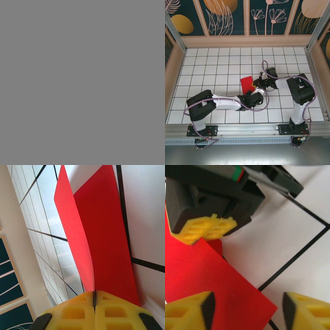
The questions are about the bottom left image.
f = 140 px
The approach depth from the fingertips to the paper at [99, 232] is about 2.4 centimeters.
